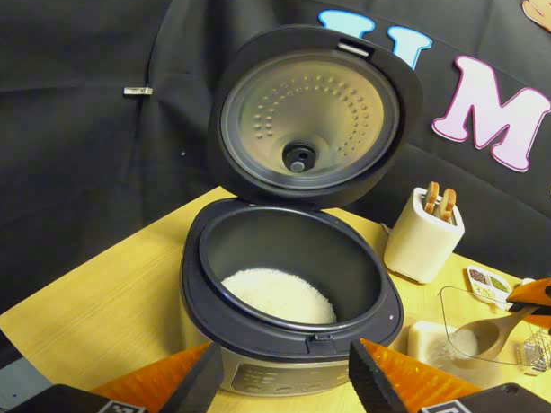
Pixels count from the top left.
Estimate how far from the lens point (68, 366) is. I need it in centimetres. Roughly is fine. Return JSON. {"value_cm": 21}
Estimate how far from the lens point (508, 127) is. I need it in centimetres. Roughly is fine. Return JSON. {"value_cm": 60}
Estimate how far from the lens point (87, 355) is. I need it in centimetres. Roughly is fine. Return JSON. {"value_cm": 24}
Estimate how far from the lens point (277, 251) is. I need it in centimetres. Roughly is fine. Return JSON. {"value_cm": 39}
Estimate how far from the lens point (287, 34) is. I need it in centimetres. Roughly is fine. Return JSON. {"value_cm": 22}
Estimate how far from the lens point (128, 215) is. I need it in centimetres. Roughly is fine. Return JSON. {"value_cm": 93}
